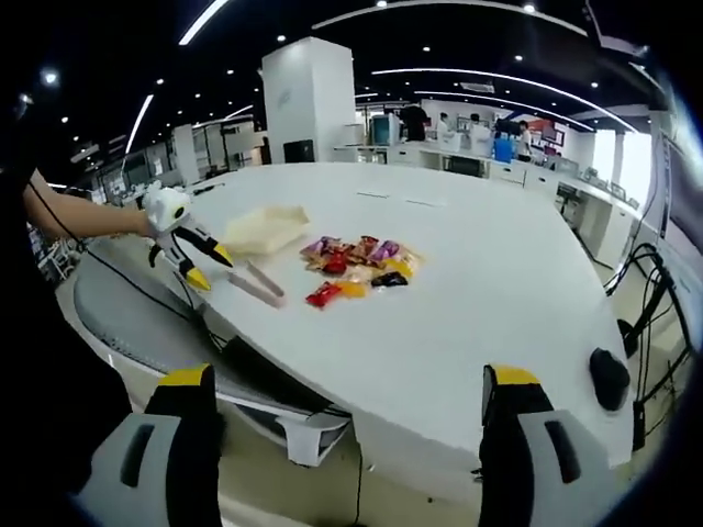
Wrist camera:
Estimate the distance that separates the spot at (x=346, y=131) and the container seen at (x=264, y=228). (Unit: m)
About 2.7 m.
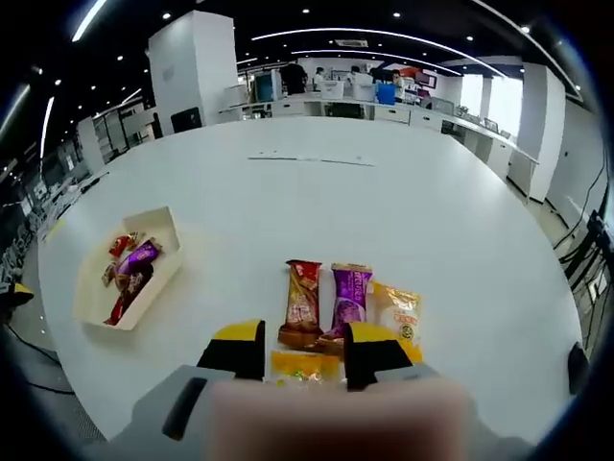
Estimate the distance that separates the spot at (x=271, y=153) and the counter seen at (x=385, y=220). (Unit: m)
About 0.3 m.
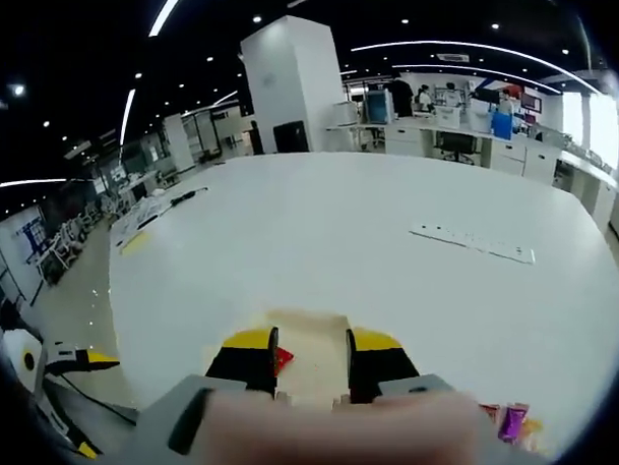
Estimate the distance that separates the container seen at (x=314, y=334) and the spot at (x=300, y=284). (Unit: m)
About 0.1 m.
